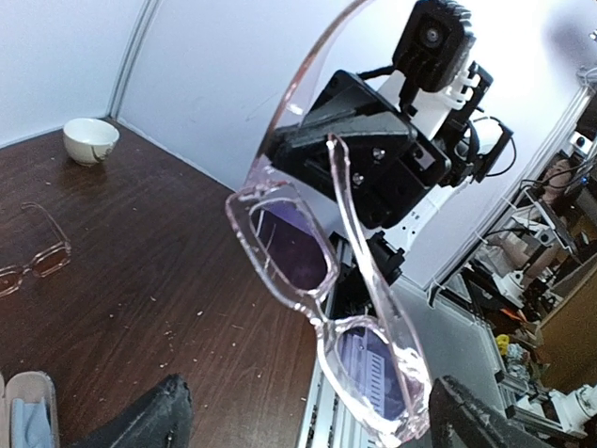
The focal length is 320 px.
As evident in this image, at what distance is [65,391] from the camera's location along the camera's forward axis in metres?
0.23

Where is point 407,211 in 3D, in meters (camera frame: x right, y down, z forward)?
(0.070, -0.008, 0.196)

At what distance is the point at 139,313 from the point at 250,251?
300 mm

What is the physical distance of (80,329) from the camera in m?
0.30

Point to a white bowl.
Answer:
(91, 138)

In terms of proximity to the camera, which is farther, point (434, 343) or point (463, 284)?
point (463, 284)

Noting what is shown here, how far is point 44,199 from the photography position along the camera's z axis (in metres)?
0.41

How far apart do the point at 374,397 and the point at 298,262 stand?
0.07 m

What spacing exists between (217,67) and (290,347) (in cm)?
64.5

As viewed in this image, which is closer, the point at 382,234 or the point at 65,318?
the point at 65,318

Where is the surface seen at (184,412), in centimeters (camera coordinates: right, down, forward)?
(-3.9, 6.3, 8.9)

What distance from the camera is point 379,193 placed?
0.658ft

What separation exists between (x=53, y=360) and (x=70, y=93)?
62.2cm

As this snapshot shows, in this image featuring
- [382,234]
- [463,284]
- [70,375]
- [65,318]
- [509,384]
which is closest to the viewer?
[70,375]

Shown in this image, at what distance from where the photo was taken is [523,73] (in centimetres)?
54.8

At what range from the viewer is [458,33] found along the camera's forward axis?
12.8cm

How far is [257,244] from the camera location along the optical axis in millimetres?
148

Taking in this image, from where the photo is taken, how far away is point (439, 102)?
17.5 cm
